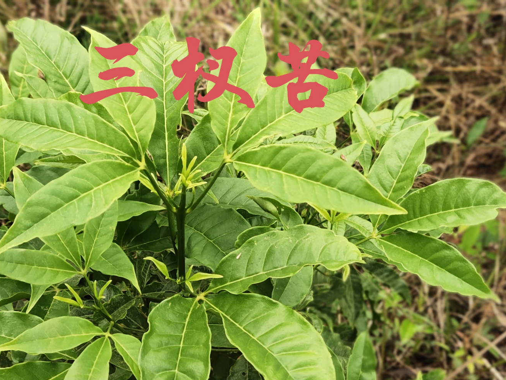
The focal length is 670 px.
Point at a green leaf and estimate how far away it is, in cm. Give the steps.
Position in the image: (313, 180)
Edge pixels: (237, 156), (404, 211)
Apparent size = sqrt((404 - 237)**2 + (211 - 156)**2) = 176 px
True size ~ 11.0 cm
Distance = focal length * true size / apparent size = 670 * 11.0 / 176 = 41.9 cm
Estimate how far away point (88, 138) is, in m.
0.450
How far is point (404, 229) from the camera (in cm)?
52.6
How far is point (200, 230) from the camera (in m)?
0.529
